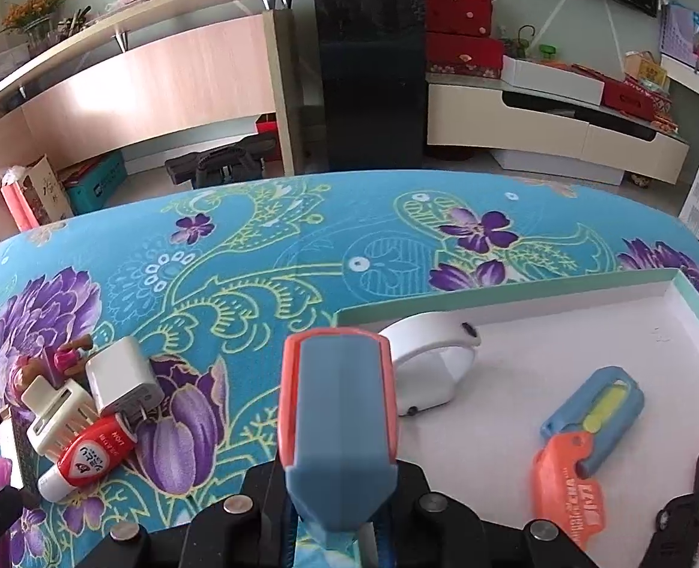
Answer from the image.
Prompt: In this image, is the surface at 269,147 over 2 feet away from the camera? Write 1 for yes and 0 for no.
Response: 1

Prompt: Let me know whether the surface at 338,456 is farther from the camera than 0.09 feet. Write 1 for yes and 0 for no.
Response: 1

Prompt: Tell me if the surface at 121,395 is beyond 1 foot from the camera. Write 1 for yes and 0 for no.
Response: 0

Prompt: Work out how far the surface at 588,179 is from the camera's viewpoint. Round it. Say it as you would aloud.
Response: four feet

Prompt: When you look at this photo, can you tell me which of the two, the surface at 638,262 or the surface at 233,112, is positioned farther away from the camera that took it?
Response: the surface at 233,112

Prompt: What's the camera's distance to the surface at 265,175? Round it. Say it as you would aloud.
Response: four feet

Prompt: Give the 3D distance separating the surface at 588,179 and the surface at 121,395. Round it. Say it as you would aloud.
Response: six feet

